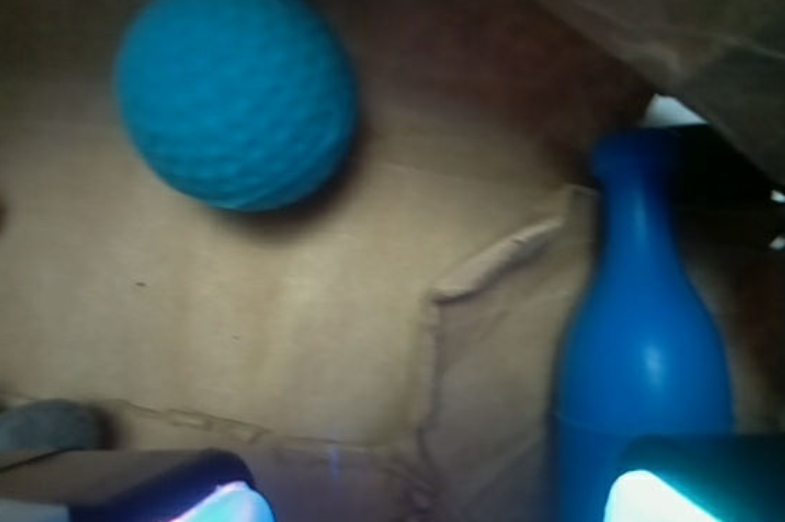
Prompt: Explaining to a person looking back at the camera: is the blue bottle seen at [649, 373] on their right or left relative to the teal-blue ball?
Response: left

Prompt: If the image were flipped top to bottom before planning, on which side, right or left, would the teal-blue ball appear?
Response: left

